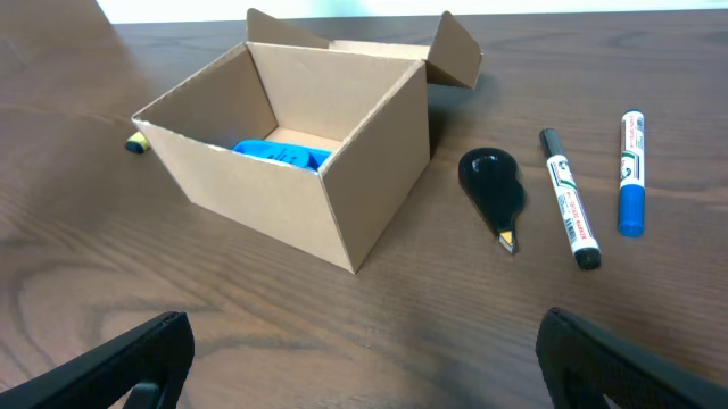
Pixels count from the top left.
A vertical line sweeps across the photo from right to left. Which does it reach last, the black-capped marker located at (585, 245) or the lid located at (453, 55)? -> The lid
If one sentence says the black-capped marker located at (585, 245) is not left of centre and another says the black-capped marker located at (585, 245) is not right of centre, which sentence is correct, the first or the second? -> The first
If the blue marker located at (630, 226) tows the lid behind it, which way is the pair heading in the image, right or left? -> Right
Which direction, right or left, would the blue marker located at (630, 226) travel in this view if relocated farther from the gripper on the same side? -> Right
